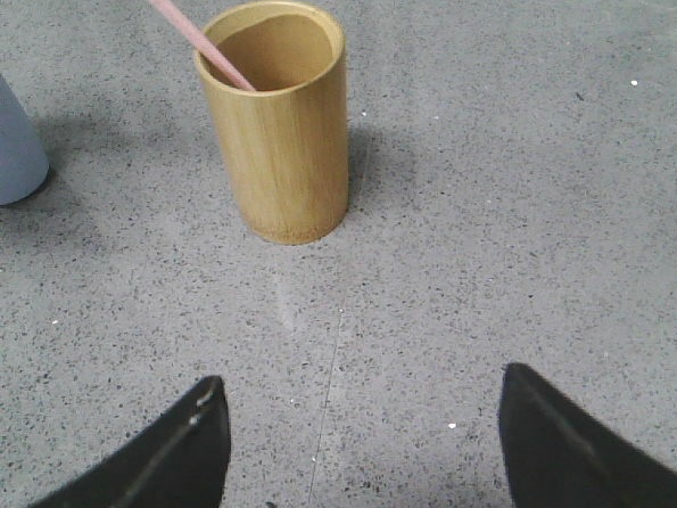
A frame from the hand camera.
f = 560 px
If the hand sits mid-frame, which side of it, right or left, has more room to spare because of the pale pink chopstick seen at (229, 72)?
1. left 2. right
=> 2. right
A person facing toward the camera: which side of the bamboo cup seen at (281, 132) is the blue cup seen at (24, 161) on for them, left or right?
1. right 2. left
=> 1. right
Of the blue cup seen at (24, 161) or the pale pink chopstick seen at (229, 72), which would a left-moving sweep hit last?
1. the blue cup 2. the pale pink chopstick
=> 1. the blue cup
